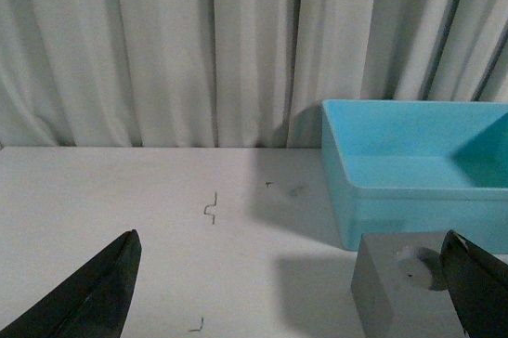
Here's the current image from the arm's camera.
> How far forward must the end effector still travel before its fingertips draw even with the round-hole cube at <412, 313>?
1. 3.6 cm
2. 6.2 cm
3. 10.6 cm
3. 10.6 cm
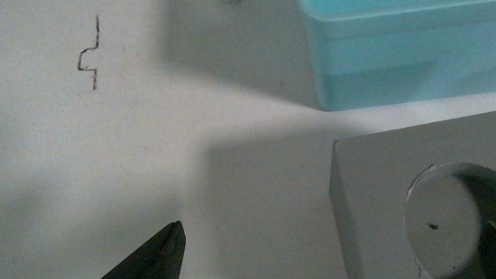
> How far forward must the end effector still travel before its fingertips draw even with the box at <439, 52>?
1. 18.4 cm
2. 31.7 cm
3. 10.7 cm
3. 10.7 cm
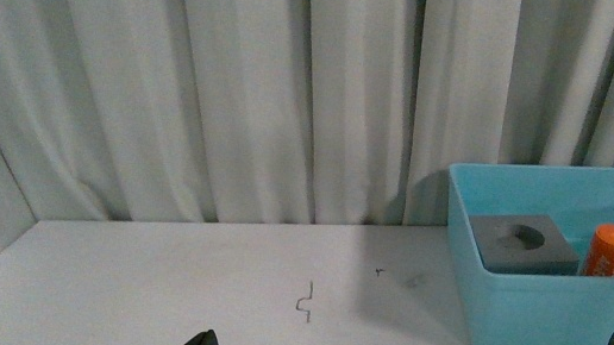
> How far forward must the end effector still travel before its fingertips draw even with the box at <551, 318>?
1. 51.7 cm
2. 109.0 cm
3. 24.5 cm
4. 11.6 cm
3. 24.5 cm
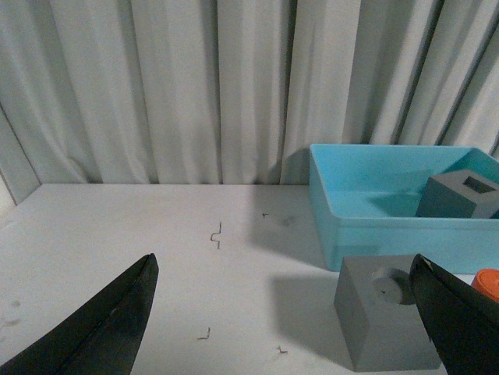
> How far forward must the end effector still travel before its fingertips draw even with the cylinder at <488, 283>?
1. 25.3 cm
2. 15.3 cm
2. 15.3 cm
